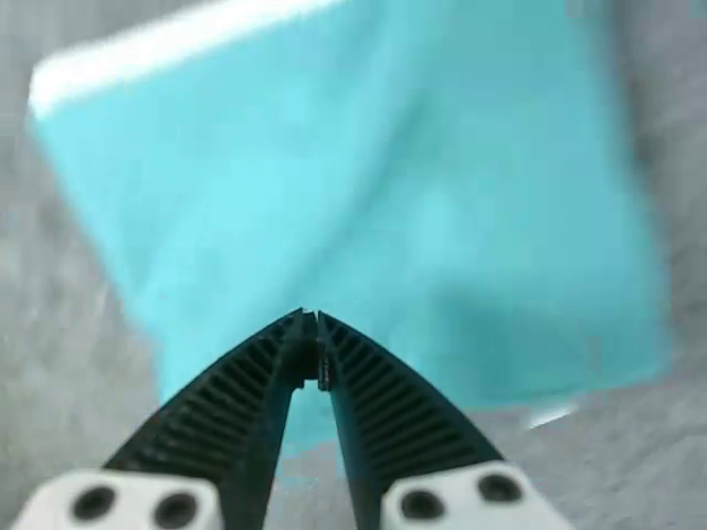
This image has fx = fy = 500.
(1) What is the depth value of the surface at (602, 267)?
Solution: 18.9 cm
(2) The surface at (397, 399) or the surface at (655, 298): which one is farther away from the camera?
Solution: The surface at (655, 298)
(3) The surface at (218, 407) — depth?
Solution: 9.5 cm
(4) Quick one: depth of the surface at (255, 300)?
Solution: 19.3 cm
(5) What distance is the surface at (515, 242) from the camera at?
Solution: 18.4 cm
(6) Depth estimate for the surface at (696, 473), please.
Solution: 22.0 cm
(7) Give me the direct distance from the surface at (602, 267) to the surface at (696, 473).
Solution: 11.3 cm
